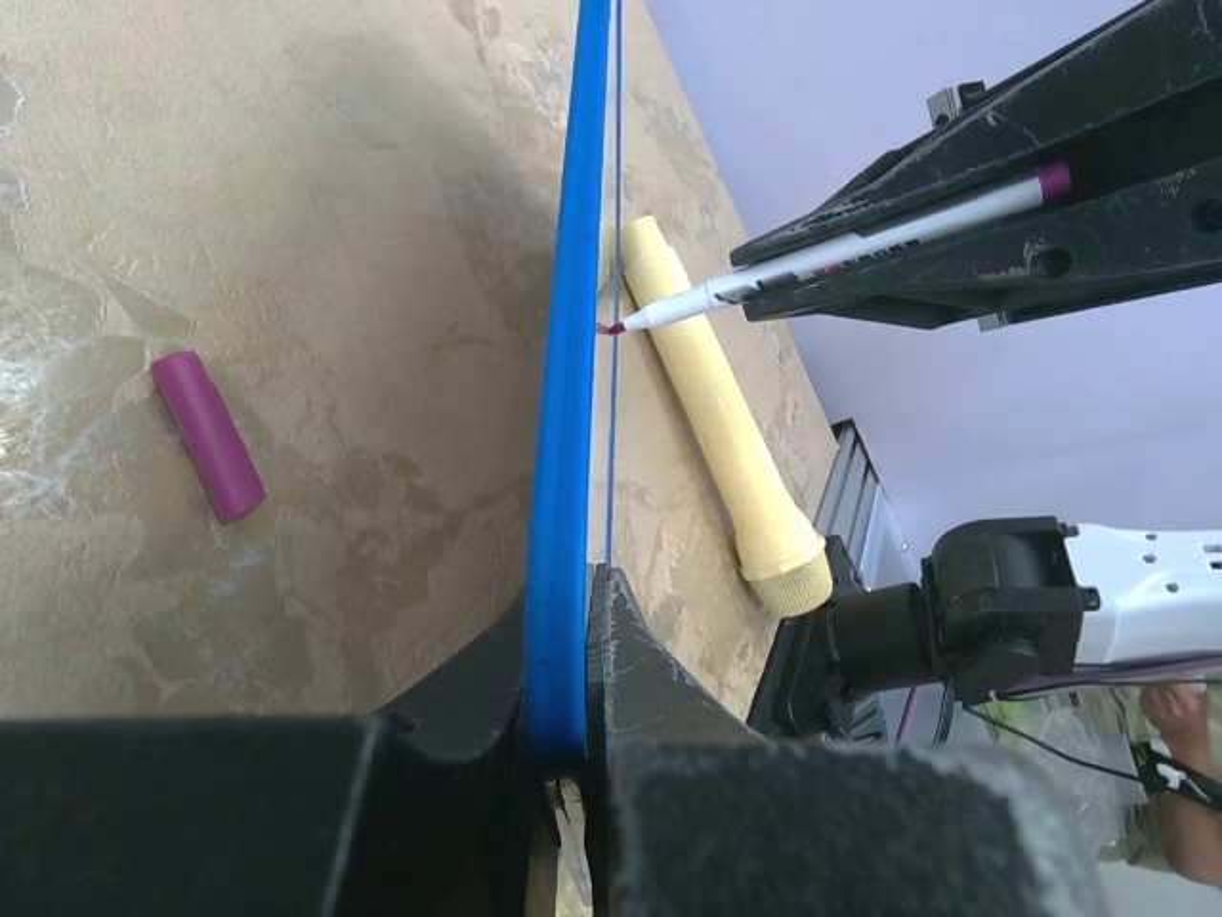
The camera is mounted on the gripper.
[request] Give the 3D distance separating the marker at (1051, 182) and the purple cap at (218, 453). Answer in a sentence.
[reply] The direct distance between the marker at (1051, 182) and the purple cap at (218, 453) works out to 8.6 in.
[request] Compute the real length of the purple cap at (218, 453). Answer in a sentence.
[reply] Along its longest axis, the purple cap at (218, 453) measures 1.6 in.
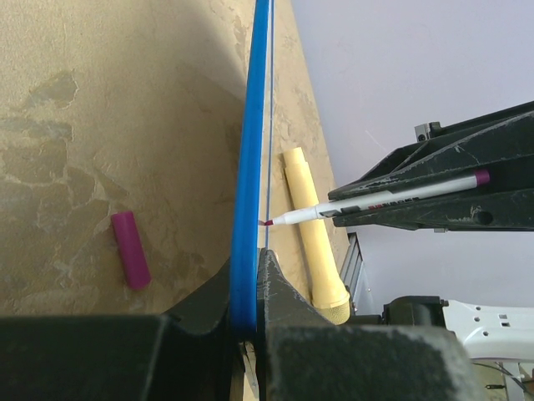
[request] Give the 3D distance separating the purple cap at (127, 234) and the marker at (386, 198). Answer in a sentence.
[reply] The direct distance between the purple cap at (127, 234) and the marker at (386, 198) works out to 5.8 in.
